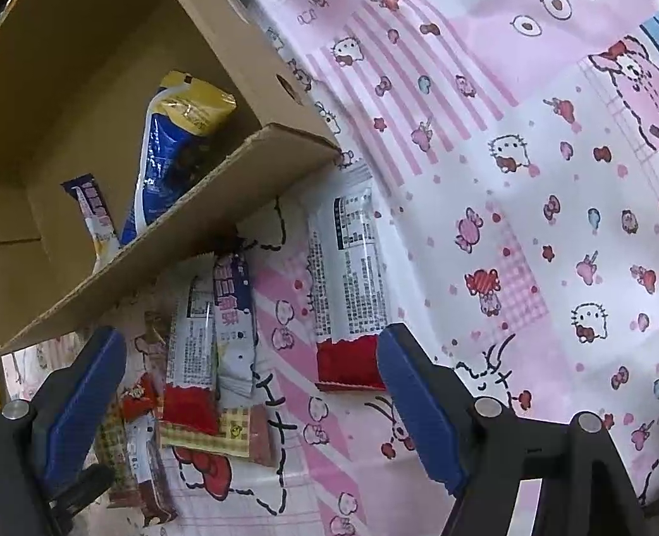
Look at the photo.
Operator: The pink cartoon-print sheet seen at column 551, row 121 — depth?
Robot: 5.7 in
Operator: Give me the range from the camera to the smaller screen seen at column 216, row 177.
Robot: I can't spot any smaller screen.
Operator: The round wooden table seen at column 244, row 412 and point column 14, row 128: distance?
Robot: I can't see the round wooden table here.
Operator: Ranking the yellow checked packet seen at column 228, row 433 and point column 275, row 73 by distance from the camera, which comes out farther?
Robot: The yellow checked packet seen at column 228, row 433
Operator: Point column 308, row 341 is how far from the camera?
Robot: 7.9 in
